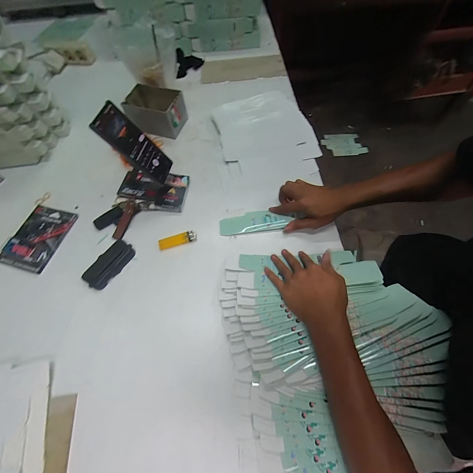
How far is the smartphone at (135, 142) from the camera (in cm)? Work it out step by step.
Edge pixels: (97, 113), (168, 176)
Actual size across the view ≈ 19.1 cm
Size in the image = √((168 − 97)² + (176 − 113)²) = 95 px
Focal length ≈ 230 px
Distance = focal length × actual size ÷ size in the image = 230 × 19.1 ÷ 95 = 46.2 cm
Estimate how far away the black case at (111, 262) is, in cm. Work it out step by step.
Edge pixels: (88, 285), (130, 244)
Actual size across the view ≈ 12.3 cm
Size in the image = √((130 − 88)² + (285 − 244)²) = 59 px
Distance = focal length × actual size ÷ size in the image = 230 × 12.3 ÷ 59 = 47.9 cm
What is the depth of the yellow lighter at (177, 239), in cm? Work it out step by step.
Edge pixels: (158, 246), (196, 234)
Actual size across the view ≈ 8.7 cm
Size in the image = √((196 − 158)² + (246 − 234)²) = 40 px
Distance = focal length × actual size ÷ size in the image = 230 × 8.7 ÷ 40 = 50.0 cm
